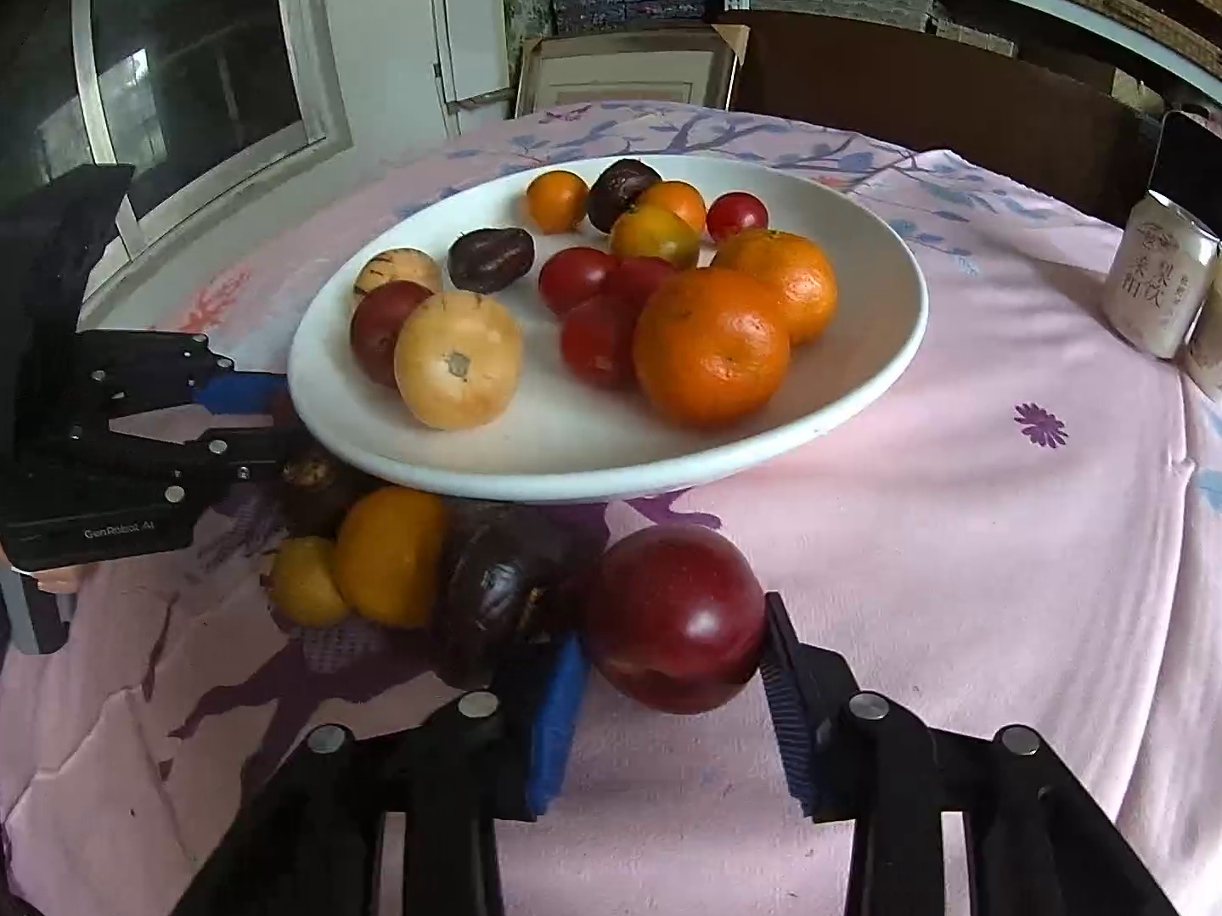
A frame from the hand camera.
**Judging from the image, how far is the small yellow fruit at (304, 581) from the dark fruit at (493, 593)? I need it in centimeters. Answer in JSON.**
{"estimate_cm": 6.8}

**Work out which of the pink printed cloth and the dark fruit at (493, 593) is closer to the camera. Answer in JSON.**
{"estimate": "dark fruit"}

**Ignore everything else; how wide is the large dark red plum? I need it in centimeters. Answer in JSON.**
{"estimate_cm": 3.5}

**How far away does the small yellow fruit at (304, 581) sit from the point where this was shot? I need it in centimeters. Answer in JSON.**
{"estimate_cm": 11.3}

**Compute the depth of the large dark red plum in camera coordinates. I need it in centimeters. Answer in JSON.**
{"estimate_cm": 9.3}

